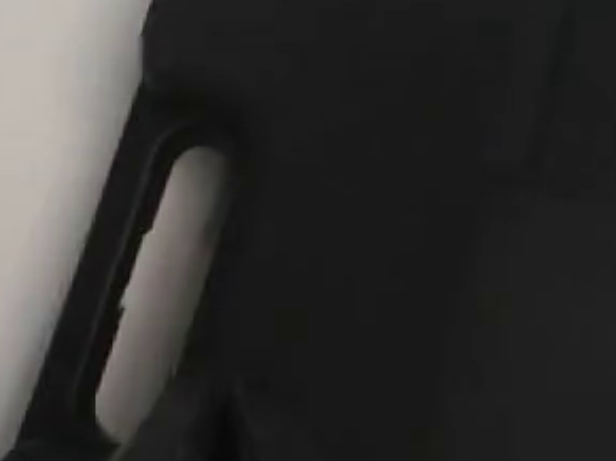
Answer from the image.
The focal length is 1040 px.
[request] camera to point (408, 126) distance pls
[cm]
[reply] 29.0 centimetres
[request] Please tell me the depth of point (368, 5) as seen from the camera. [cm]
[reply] 30.0 centimetres
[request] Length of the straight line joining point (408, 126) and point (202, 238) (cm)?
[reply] 8.8 centimetres
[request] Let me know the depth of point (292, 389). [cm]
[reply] 27.3 centimetres
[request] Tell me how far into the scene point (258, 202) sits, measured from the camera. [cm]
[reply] 28.8 centimetres
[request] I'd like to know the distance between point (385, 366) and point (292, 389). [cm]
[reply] 2.5 centimetres
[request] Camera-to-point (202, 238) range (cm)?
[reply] 34.4 centimetres
